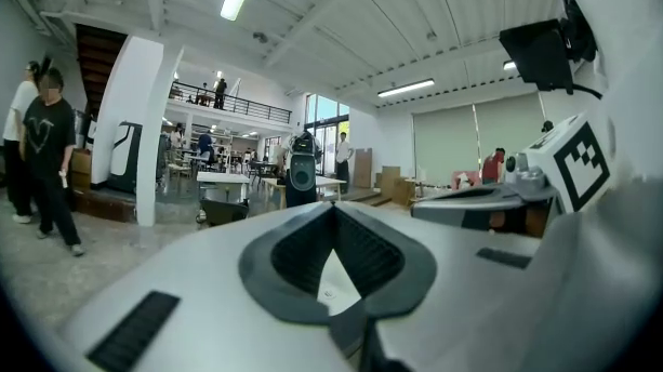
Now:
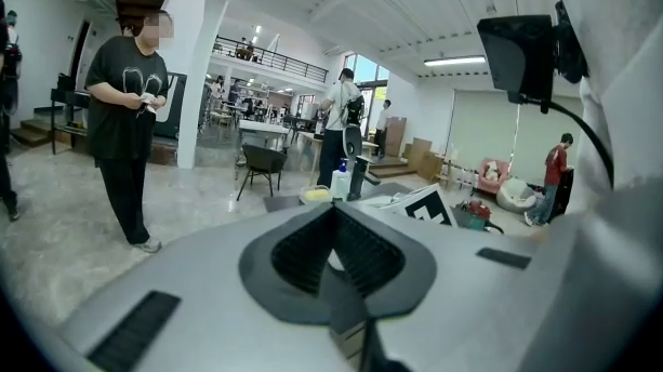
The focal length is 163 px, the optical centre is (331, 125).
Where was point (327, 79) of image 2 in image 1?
[291, 120]
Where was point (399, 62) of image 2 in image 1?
[356, 96]
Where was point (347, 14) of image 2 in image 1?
[300, 57]
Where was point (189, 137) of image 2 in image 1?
[148, 192]
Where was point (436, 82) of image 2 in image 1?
[393, 110]
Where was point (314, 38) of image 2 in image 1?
[272, 81]
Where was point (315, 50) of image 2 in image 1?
[277, 92]
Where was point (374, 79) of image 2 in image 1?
[336, 115]
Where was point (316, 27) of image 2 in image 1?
[271, 72]
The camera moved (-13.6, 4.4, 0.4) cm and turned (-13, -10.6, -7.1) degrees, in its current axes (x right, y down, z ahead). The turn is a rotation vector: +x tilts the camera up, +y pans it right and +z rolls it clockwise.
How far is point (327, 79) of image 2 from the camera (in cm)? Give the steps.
In image 1: (291, 120)
Lens distortion: small
Without the rotation = (291, 120) rotated by (13, 10.6, 7.1) degrees = (324, 80)
Disparity in x = 324 − 327 = -3 px, too small to triangulate
Depth ≈ 447.8 cm
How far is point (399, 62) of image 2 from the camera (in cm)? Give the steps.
In image 1: (356, 96)
Lens distortion: small
Without the rotation = (356, 96) rotated by (13, 10.6, 7.1) degrees = (398, 59)
Disparity in y = 59 − 62 = -3 px, too small to triangulate
Depth ≈ 344.5 cm
